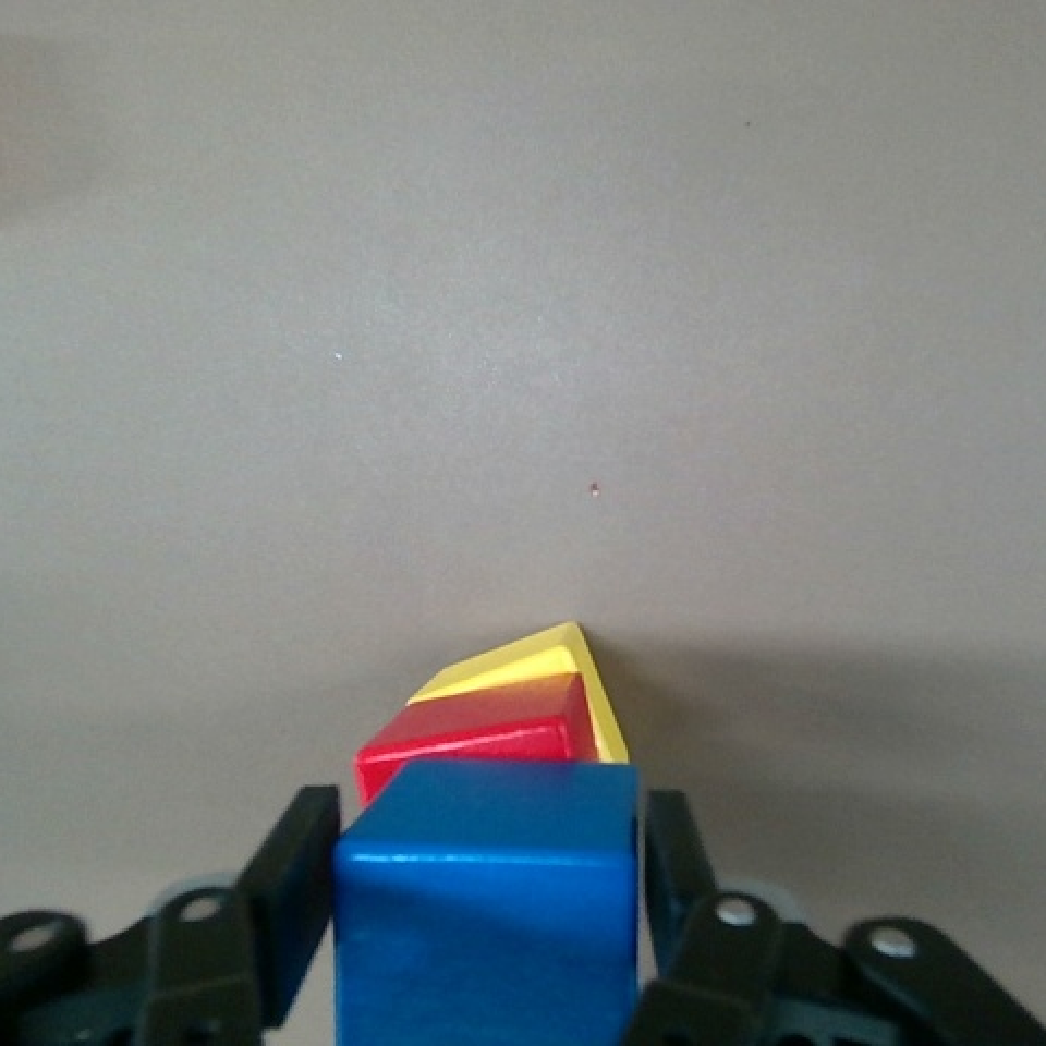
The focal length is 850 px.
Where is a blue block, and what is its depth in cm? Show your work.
Location: (484, 872)
Endpoints: (336, 903), (635, 903)
Span in pixels = 635 - 336 = 299 px
Actual span ≈ 4.7 cm
Depth = focal length × actual span / span in pixels = 850 × 4.7 / 299 = 13.4 cm
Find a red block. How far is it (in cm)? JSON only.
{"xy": [537, 720], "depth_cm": 17.7}
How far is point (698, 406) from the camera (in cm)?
27.3
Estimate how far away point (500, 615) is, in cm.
28.1
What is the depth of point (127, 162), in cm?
28.7
